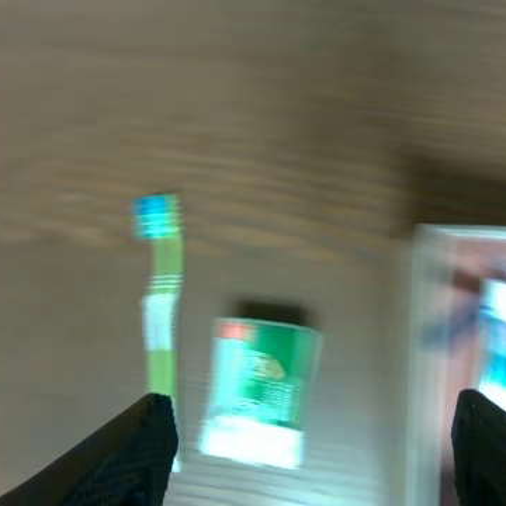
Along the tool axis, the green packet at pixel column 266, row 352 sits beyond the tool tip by 6 inches.
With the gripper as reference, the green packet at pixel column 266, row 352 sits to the left.
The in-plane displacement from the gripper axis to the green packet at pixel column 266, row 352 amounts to 1 inch to the left and 4 inches down.
